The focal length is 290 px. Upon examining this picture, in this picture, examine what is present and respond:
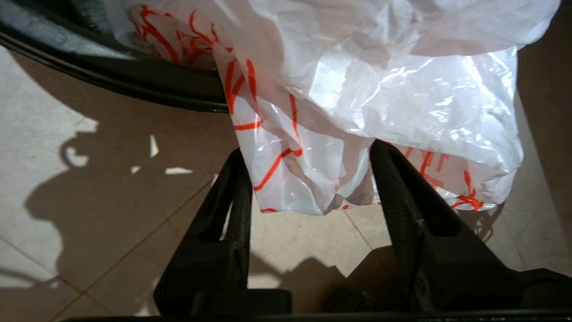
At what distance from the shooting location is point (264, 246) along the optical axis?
40.9 cm

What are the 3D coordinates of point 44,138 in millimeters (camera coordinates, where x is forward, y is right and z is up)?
(287, -242, 25)

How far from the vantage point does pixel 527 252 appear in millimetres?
734

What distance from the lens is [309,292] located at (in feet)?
1.491

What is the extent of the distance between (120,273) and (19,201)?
0.411 feet

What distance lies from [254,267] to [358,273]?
19.2cm

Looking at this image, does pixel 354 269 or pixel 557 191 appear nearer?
pixel 354 269

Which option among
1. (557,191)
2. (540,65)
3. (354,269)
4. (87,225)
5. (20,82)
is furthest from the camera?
(557,191)

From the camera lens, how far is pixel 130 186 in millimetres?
326

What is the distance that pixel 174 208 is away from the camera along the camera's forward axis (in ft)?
1.149

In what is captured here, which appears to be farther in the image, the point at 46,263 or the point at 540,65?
the point at 540,65

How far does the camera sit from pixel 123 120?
315 mm

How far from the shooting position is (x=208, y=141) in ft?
1.169

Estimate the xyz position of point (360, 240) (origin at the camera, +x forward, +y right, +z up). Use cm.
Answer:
(48.5, 12.4, -12.9)

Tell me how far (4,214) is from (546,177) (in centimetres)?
103.3

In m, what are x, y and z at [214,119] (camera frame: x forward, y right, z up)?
(0.357, -0.089, 0.055)

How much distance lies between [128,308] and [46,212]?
14.3cm

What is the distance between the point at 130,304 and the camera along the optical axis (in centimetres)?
34.3

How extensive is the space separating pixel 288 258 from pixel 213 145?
19.9 cm

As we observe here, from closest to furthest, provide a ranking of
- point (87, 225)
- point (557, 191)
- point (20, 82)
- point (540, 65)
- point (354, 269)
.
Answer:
point (20, 82) < point (87, 225) < point (354, 269) < point (540, 65) < point (557, 191)

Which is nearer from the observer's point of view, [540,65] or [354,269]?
[354,269]

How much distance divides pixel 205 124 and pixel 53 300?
0.252 metres

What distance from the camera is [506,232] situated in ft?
2.224
